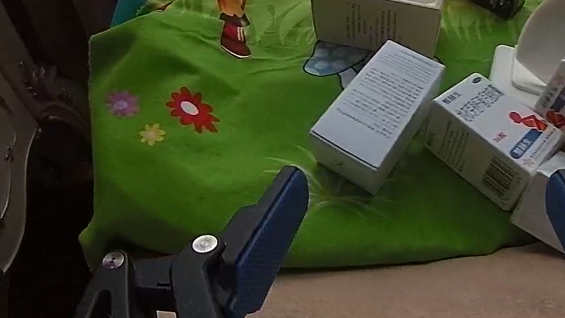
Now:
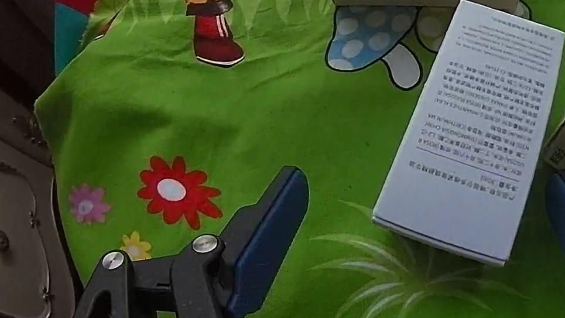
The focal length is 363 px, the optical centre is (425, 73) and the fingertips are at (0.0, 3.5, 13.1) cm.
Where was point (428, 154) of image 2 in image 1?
[347, 107]
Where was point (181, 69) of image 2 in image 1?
[210, 48]
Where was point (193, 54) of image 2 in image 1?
[219, 43]
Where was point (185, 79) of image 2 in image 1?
[211, 55]
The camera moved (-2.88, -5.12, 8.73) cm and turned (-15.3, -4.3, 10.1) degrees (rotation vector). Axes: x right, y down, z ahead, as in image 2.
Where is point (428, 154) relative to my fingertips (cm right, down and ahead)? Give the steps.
In image 1: (347, 107)
Lens distortion: small
Without the rotation = (347, 107) rotated by (15.3, 4.3, -10.1) degrees = (373, 21)
Shift in y = 21 - 154 = -133 px
Pixels from centre = 21 - 73 = -52 px
Depth = (focal length * move down - pixels from centre * move ahead) / shift = (363 * (-5.12) - (-52) * 8.73) / (-133) = (-1858.56 - (-453.96)) / (-133) = -1404.6 / (-133) = 10.6 cm
Right of the camera = (x - centre x) * depth / focal length = (428 - 425) * 10.6 / 363 = 0.1 cm
Down from the camera = (y - centre y) * depth / focal length = (154 - 73) * 10.6 / 363 = 2.4 cm
From the fingertips = (right, down, depth) - fingertips = (0.1, 2.4, 10.6) - (0.0, 3.5, 13.1) = (0.1, -1.1, -2.5) cm
Between the fingers? maybe
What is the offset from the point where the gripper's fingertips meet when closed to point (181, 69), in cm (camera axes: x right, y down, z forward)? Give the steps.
In image 1: (210, 48)
Lens distortion: noticeable, but triangulation still works here
Without the rotation = (210, 48) rotated by (15.3, 4.3, -10.1) degrees = (228, -13)
Shift in y = -13 - 69 = -82 px
Pixels from centre = -13 - 73 = -86 px
Depth = (focal length * move down - pixels from centre * move ahead) / shift = (363 * (-5.12) - (-86) * 8.73) / (-82) = (-1858.56 - (-750.78)) / (-82) = -1107.78 / (-82) = 13.5 cm
Right of the camera ~ -10.8 cm
Down from the camera ~ -0.2 cm
From the fingertips = (right, down, depth) - fingertips = (-10.8, -0.2, 13.5) - (0.0, 3.5, 13.1) = (-10.8, -3.7, 0.4) cm
Between the fingers? no
